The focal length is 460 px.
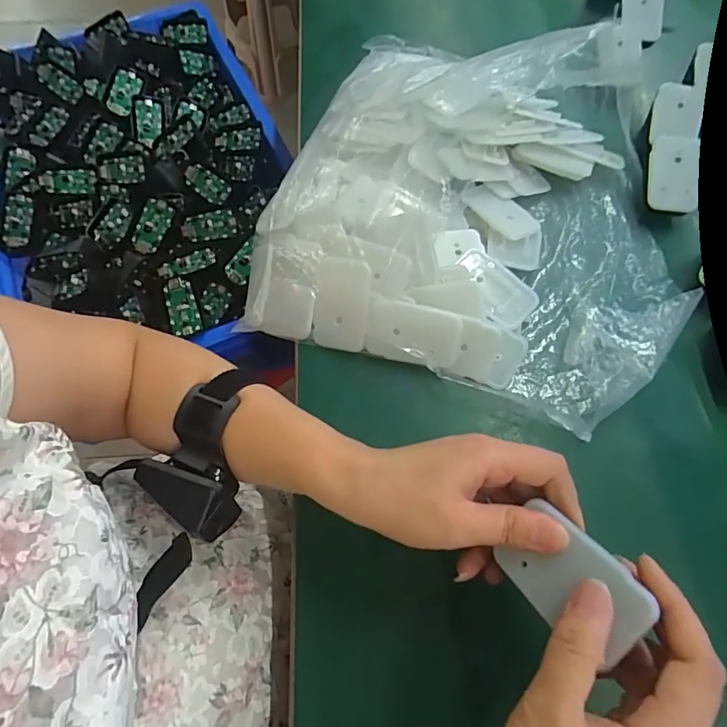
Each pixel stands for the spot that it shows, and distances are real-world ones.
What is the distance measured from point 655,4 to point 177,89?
590mm

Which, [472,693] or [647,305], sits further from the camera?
[647,305]

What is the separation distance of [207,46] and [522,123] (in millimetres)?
545

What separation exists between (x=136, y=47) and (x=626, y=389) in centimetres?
77.8

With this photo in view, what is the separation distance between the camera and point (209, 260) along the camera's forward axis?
529 mm

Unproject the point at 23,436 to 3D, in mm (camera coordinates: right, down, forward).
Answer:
(-147, 31, 199)

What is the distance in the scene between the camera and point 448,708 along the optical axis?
10.20 inches

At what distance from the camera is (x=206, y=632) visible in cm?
29.0

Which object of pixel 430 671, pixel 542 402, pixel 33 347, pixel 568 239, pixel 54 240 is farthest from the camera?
pixel 54 240

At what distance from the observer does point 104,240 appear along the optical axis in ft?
1.86

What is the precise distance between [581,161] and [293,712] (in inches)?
18.59

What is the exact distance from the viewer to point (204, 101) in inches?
25.67

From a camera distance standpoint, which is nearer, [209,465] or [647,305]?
[209,465]

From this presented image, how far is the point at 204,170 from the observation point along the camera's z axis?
1.863 ft

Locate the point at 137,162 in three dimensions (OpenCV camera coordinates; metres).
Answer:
(-0.283, -0.252, 0.577)

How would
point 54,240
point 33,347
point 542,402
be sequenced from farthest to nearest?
point 54,240
point 542,402
point 33,347

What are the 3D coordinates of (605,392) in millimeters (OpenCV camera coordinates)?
(175, 21, 333)

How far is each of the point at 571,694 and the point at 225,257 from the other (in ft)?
1.62

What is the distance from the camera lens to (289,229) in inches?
14.95

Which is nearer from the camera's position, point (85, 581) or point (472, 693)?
point (85, 581)

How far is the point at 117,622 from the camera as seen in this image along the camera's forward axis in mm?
211

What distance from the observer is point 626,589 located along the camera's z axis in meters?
0.20

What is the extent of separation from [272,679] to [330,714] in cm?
6.4
